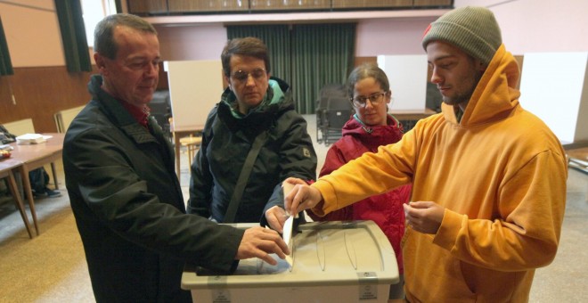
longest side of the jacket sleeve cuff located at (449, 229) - 3 inches
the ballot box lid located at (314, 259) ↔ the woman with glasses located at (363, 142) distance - 26 inches
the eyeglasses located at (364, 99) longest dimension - 5 inches
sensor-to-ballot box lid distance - 42 inches
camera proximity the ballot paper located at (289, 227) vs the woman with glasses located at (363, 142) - the ballot paper
